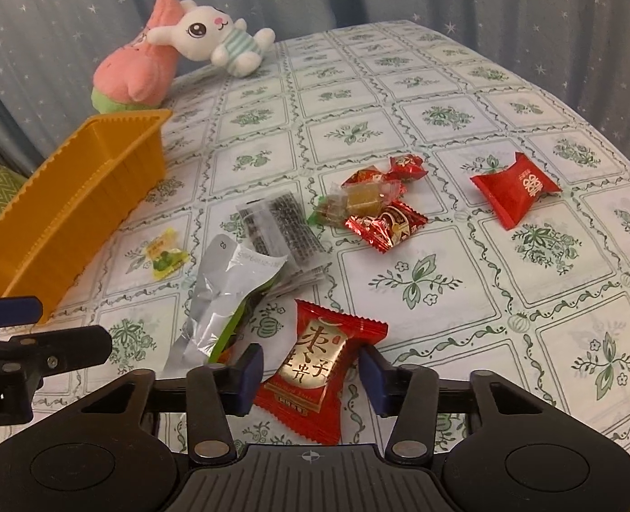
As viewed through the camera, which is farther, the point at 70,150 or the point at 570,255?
the point at 70,150

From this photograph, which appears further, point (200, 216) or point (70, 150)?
point (70, 150)

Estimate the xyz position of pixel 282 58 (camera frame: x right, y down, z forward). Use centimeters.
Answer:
(-5.4, -34.1, 51.1)

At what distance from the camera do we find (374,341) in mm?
161

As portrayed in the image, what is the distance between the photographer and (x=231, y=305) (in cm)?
18.0

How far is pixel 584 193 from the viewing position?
0.207 metres

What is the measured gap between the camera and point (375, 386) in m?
0.105

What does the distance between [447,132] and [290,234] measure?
18.7 centimetres

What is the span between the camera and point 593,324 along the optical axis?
0.483 feet

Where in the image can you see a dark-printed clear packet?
[280, 230]

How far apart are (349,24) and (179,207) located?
622mm

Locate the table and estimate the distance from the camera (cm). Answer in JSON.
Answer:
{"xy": [447, 320], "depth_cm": 17.6}

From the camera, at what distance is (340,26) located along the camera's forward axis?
62.1 cm

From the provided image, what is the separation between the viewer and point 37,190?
330 mm

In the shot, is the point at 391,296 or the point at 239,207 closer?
the point at 391,296

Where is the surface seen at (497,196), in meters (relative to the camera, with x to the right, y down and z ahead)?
(0.129, -0.043, 0.211)

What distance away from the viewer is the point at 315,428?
0.142 metres

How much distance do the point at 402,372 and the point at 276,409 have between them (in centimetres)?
8.4

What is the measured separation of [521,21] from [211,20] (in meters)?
0.682

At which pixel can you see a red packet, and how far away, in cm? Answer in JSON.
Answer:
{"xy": [514, 189], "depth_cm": 20.1}
